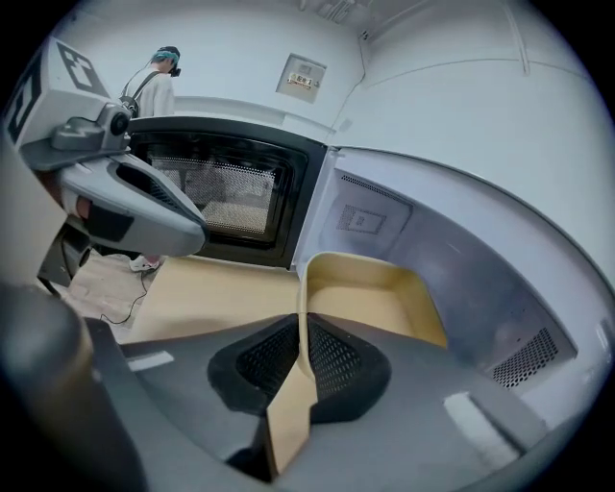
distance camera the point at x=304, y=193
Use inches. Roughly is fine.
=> 8
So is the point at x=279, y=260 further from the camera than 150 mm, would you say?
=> Yes.
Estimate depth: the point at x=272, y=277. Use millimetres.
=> 279
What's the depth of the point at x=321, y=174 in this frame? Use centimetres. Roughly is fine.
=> 20
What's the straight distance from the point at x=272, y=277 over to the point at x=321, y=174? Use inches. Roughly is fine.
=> 8
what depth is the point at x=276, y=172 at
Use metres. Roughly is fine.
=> 0.19
